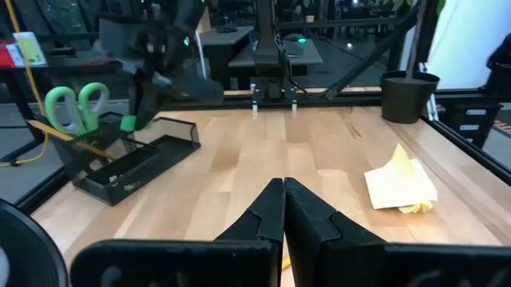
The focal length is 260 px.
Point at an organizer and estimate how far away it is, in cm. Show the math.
Position in the image: (114, 159)
Edge pixels: (114, 113), (146, 183)
Apparent size = sqrt((146 - 114)**2 + (183 - 113)**2) = 77 px
Actual size ~ 13.0 cm
Depth = focal length * actual size / apparent size = 260 * 13.0 / 77 = 43.9 cm
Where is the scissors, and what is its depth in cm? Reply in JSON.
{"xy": [81, 126], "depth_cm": 35.9}
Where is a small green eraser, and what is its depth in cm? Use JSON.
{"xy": [128, 120], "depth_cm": 35.1}
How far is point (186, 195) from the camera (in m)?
0.399
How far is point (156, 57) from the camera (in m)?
0.314
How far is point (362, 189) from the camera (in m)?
0.394
